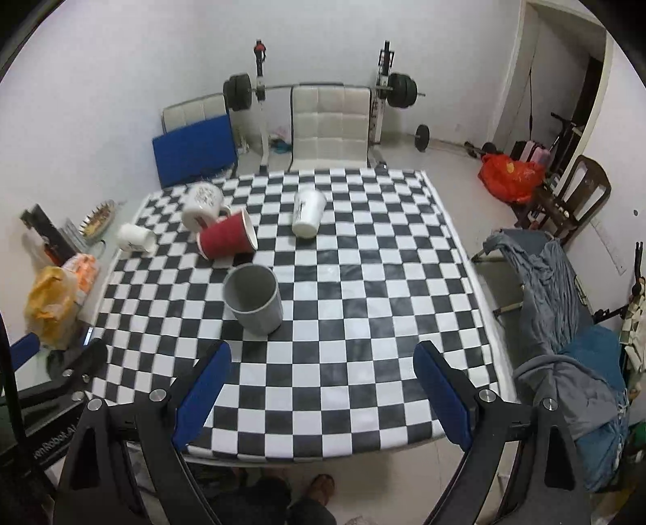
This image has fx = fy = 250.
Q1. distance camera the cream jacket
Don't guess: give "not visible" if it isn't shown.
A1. not visible

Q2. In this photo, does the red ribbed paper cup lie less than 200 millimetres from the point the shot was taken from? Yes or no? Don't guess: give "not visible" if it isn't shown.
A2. no

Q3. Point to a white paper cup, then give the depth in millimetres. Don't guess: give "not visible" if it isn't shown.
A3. 135,238, 483 millimetres

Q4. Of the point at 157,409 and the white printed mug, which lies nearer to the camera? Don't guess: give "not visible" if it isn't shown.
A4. the point at 157,409

